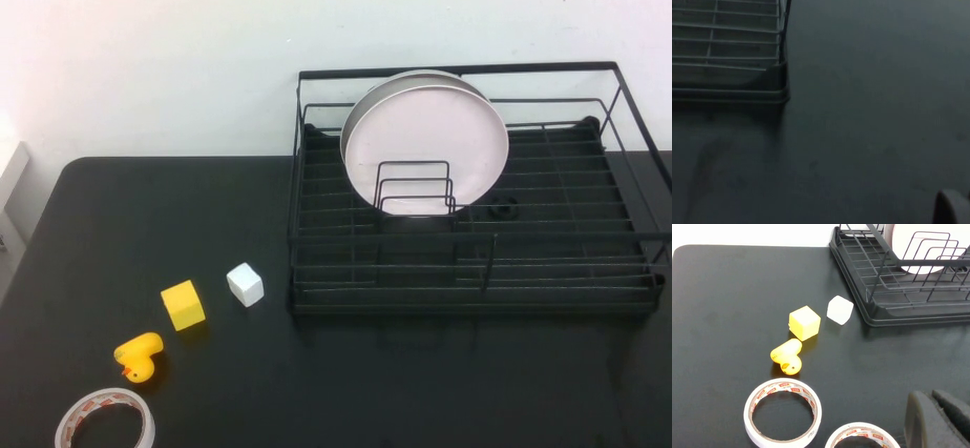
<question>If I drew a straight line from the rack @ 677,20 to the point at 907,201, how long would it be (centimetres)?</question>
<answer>32.1</answer>
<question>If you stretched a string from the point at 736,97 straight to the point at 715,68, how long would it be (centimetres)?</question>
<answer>4.7</answer>
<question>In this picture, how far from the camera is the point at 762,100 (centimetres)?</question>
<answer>40.2</answer>
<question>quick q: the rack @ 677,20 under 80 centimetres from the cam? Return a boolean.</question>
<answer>true</answer>
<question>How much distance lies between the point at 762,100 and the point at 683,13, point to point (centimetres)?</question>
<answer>17.5</answer>
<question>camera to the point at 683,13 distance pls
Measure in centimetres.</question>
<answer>49.2</answer>
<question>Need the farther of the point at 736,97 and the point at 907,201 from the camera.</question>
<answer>point at 736,97</answer>
